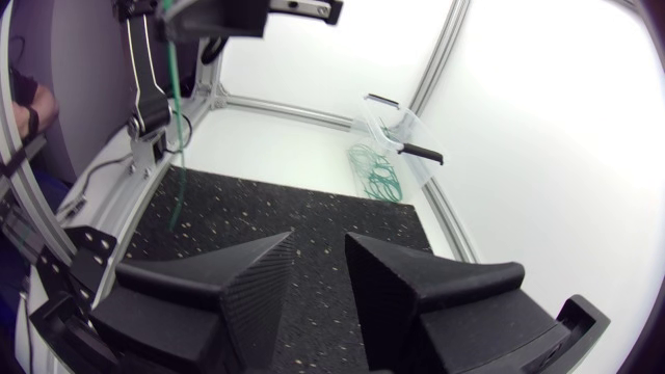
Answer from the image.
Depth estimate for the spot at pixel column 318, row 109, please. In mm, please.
807

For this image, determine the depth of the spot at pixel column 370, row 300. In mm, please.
65

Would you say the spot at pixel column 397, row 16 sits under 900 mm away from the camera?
yep

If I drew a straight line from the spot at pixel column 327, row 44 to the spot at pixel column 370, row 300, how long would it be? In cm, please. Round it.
75

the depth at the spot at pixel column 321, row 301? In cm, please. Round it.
32

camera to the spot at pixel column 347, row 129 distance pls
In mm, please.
820

